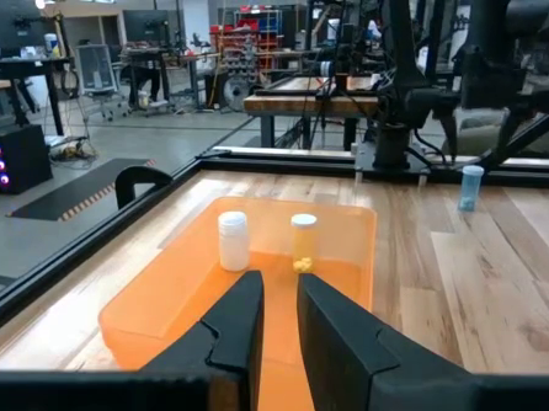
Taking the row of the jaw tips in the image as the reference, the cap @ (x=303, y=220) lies above it.
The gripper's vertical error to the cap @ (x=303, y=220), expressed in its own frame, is 86 mm down.
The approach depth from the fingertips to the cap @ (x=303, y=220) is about 308 mm.
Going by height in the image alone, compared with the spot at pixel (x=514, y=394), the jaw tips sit higher.
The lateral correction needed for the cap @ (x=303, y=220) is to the right.
